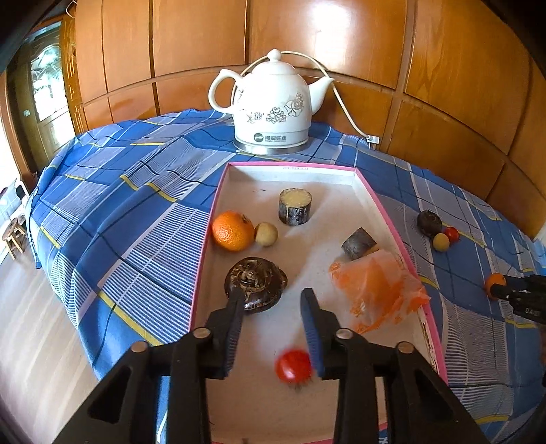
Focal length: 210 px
1. Determine the 3D coordinates of the dark round bulb in the camera frame, defined as x right, y down, z forward, and express them in inches.
[-0.4, 1.3, 6.1]
2. Suppose the camera sits at the origin with axes x right, y down, z forward. Where, in inches, is the white electric kettle?
[0.1, -8.5, 11.6]
